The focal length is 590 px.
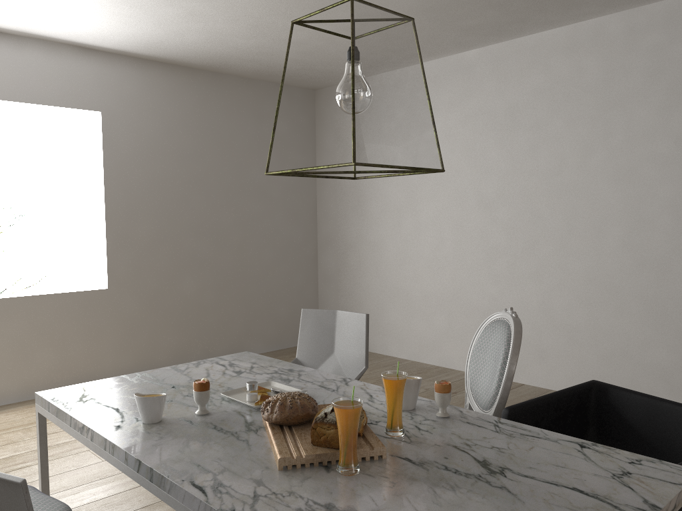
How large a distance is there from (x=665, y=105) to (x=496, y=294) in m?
1.61

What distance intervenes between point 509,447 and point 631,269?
2.49 m

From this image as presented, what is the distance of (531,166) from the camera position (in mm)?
3985

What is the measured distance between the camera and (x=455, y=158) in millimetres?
4421

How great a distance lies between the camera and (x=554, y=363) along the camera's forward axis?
394cm

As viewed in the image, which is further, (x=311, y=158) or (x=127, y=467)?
(x=311, y=158)

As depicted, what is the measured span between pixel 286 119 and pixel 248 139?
1.53 feet

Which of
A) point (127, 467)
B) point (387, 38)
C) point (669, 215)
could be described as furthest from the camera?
point (669, 215)

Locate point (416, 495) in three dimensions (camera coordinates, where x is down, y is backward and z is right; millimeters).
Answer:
(498, -1226, 157)

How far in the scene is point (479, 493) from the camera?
48.5 inches

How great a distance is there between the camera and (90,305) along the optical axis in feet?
13.7

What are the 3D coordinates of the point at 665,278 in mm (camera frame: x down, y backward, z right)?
(133, -3411, 1875)

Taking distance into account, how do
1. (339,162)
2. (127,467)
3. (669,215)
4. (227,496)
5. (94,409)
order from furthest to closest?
(339,162)
(669,215)
(94,409)
(127,467)
(227,496)

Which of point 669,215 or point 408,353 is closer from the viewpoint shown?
point 669,215

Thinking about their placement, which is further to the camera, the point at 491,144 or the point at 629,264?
the point at 491,144

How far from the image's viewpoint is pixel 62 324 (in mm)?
4045

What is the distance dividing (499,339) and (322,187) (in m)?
3.64

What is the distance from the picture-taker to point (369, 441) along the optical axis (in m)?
1.45

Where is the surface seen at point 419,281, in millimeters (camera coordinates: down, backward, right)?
(211, -4739, 628)

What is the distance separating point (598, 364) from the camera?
12.2 ft

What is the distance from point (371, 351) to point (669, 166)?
2.77 meters

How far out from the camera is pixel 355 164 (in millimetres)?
1204

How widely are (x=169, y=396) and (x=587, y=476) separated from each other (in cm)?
128
